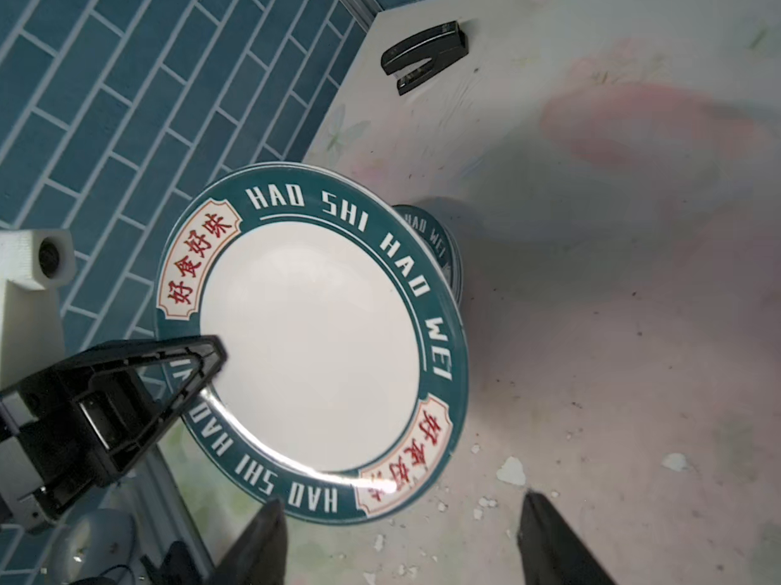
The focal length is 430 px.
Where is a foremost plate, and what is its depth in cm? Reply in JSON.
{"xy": [327, 420], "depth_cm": 22.4}
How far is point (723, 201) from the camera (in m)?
0.284
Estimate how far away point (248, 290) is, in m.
0.225
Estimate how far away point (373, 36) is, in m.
0.669
